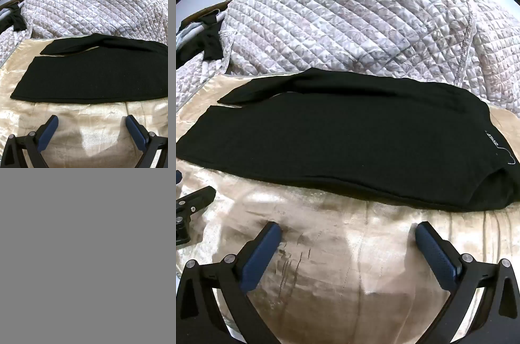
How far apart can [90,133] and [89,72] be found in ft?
0.371

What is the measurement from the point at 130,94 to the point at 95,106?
6.0 centimetres

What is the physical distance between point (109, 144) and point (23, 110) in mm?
150

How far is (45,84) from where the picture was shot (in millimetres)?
156

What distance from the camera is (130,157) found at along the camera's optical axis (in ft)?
0.201

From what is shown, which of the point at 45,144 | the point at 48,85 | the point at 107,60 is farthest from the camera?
the point at 107,60

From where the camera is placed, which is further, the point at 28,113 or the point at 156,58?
the point at 156,58

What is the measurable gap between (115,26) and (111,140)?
0.460m

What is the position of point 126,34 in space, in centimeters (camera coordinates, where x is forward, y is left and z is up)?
(36.5, -22.3, 28.0)

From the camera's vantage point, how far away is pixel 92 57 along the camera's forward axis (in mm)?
209

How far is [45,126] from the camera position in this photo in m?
0.079

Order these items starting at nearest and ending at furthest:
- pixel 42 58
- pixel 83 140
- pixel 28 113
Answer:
1. pixel 83 140
2. pixel 28 113
3. pixel 42 58

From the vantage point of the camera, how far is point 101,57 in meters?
0.206

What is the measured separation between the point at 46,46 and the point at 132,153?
0.371 meters

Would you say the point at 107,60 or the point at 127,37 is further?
the point at 127,37

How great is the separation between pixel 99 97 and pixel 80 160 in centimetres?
9.3

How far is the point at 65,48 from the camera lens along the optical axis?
10.01 inches

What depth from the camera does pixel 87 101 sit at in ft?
0.408

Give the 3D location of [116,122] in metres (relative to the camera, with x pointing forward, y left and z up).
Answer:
(0.098, -0.042, -0.050)

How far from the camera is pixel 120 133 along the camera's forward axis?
0.282 ft

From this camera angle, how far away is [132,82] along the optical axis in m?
0.137

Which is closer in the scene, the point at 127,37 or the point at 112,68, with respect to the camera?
the point at 112,68

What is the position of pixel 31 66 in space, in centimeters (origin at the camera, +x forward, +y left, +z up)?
(21.0, 15.4, 5.4)
